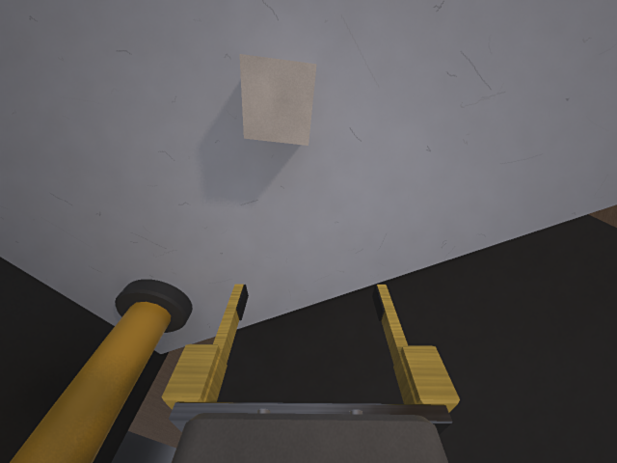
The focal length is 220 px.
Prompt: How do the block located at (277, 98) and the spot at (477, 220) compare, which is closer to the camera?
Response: The block located at (277, 98)

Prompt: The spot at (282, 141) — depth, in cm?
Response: ~15.8 cm

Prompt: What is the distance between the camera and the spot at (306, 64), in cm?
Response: ~13.3 cm

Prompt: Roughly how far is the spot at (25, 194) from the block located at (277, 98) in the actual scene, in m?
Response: ~0.278 m

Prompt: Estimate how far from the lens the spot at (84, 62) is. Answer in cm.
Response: ~16.4 cm

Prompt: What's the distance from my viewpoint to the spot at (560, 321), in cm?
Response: ~30.8 cm

